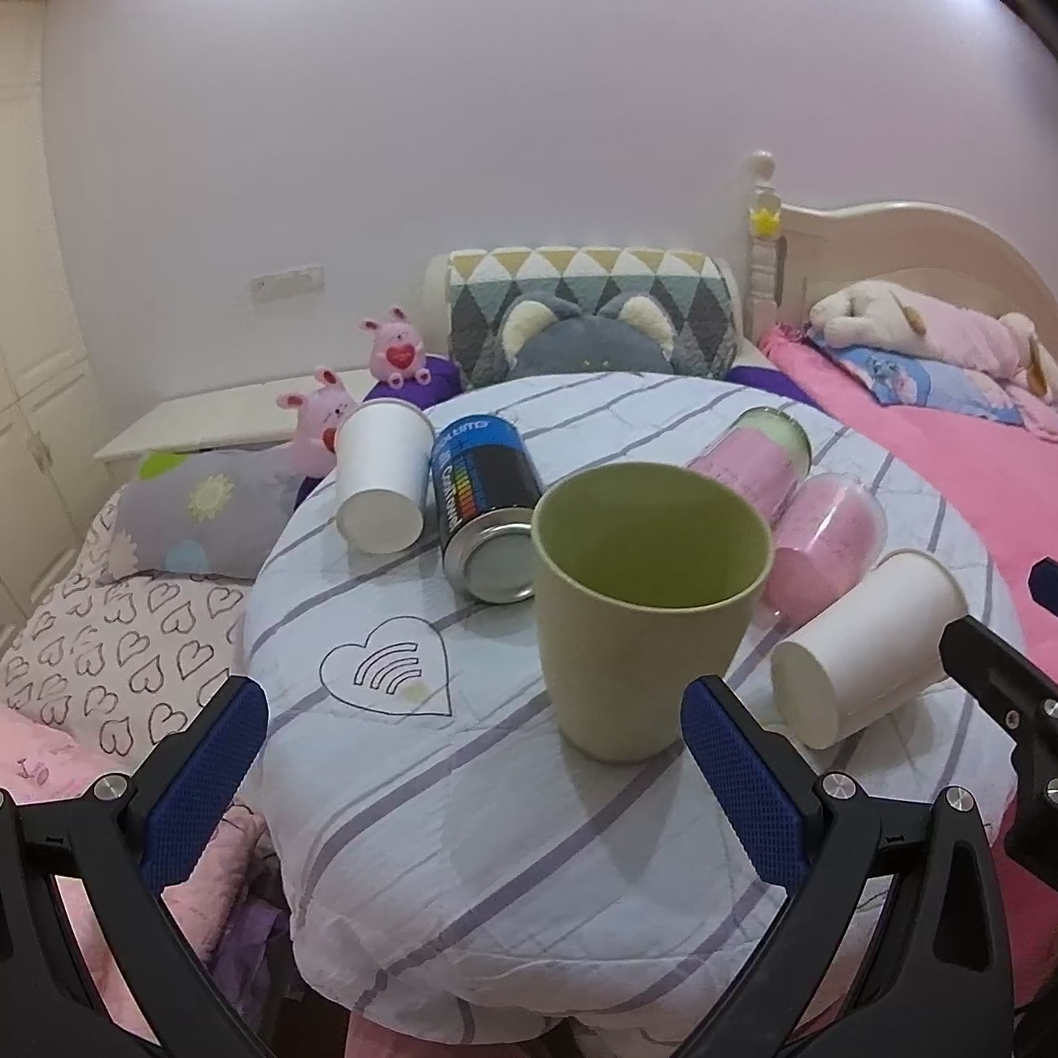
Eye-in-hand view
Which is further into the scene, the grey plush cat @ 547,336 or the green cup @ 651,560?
the grey plush cat
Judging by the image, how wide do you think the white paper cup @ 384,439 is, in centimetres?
6 cm
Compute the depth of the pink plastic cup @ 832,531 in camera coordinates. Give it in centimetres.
21 cm
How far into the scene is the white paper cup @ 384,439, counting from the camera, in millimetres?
310 mm
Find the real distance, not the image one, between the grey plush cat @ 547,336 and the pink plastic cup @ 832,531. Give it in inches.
33 in
